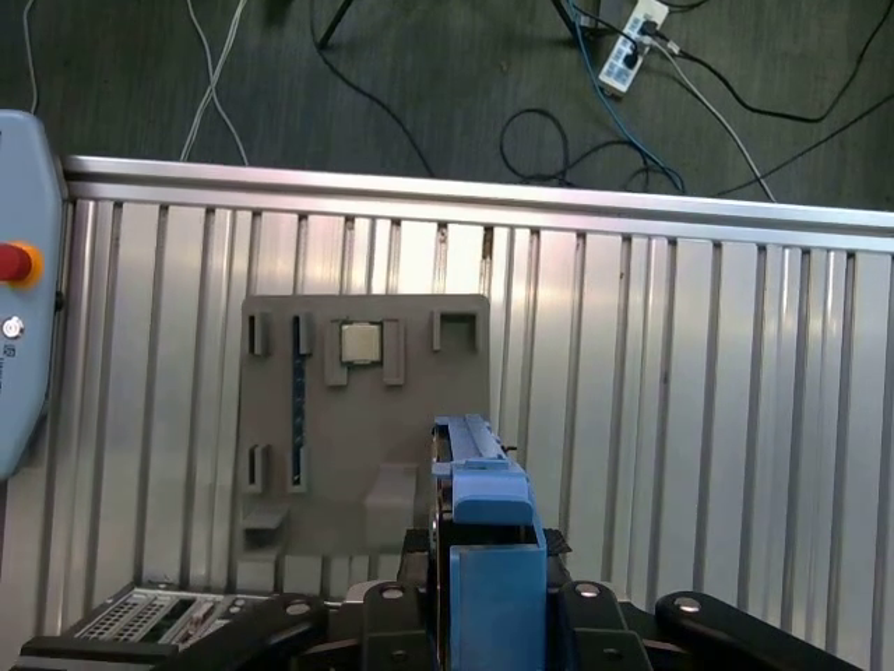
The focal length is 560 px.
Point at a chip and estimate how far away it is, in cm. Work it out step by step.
Position in the image: (361, 340)
Opposite edges: (340, 343), (382, 343)
Size in pixels = 382 - 340 = 42 px
True size ≈ 3.4 cm
Depth = focal length · true size / size in pixels = 560 · 3.4 / 42 = 45.3 cm
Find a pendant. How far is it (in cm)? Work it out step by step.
Position in the image: (21, 280)
Opposite edges: (36, 119), (36, 439)
Size in pixels = 439 - 119 = 320 px
True size ≈ 26.4 cm
Depth = focal length · true size / size in pixels = 560 · 26.4 / 320 = 46.2 cm
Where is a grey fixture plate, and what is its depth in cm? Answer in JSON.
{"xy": [363, 420], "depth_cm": 46.3}
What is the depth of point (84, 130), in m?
1.32
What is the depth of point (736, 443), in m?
0.48
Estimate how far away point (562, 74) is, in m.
1.33
